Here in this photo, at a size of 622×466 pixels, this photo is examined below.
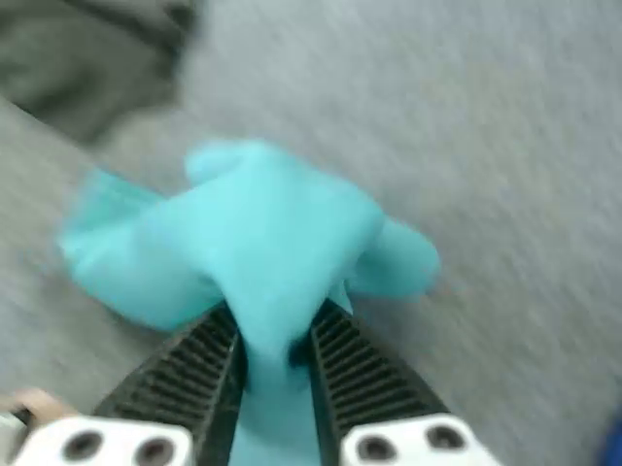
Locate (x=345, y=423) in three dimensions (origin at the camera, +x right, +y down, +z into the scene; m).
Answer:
(0.007, 0.037, 0.083)

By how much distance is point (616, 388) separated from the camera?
0.923ft

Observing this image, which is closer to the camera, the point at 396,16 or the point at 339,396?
the point at 339,396

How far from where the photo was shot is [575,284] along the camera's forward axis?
11.41 inches

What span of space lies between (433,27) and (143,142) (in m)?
0.223

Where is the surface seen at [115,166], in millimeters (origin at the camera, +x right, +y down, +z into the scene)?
(-136, -44, 316)

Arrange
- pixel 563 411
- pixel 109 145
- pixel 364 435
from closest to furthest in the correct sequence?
pixel 364 435 < pixel 563 411 < pixel 109 145

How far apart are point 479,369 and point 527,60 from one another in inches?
8.45

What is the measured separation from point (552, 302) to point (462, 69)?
0.557 feet

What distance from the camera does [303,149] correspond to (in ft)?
1.016

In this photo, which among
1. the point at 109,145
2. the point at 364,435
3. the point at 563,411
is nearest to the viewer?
the point at 364,435

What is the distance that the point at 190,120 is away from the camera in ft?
1.040

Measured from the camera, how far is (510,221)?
0.297m

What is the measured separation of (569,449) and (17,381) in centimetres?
36.5

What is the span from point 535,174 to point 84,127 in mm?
316

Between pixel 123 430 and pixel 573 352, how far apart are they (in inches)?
11.69

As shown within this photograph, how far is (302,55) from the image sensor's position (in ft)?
1.045

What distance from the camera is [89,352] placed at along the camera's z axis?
0.300 meters

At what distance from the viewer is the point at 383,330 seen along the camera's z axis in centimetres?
29.3

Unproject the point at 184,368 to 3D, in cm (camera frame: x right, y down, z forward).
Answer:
(-2.5, 2.9, 9.3)

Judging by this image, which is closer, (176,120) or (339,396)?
(339,396)

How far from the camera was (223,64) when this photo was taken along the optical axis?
321 mm

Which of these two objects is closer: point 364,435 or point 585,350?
point 364,435
